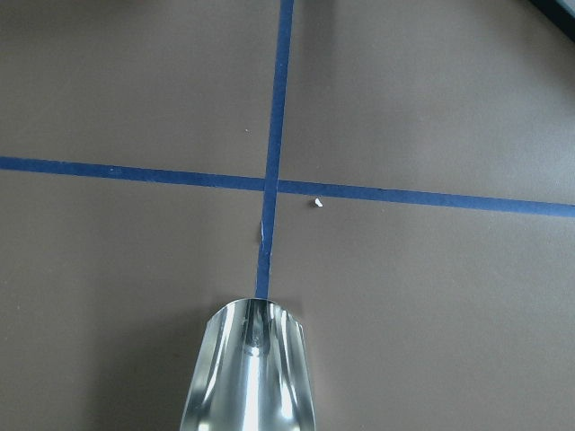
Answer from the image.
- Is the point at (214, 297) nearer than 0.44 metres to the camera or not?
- Yes
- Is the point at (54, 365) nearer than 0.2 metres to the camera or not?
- No
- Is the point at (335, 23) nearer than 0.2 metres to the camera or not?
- No
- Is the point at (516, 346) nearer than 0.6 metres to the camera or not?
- Yes
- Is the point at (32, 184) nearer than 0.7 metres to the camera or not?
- Yes
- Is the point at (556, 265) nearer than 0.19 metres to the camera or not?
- No
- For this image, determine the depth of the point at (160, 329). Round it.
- 0.32 metres or so.
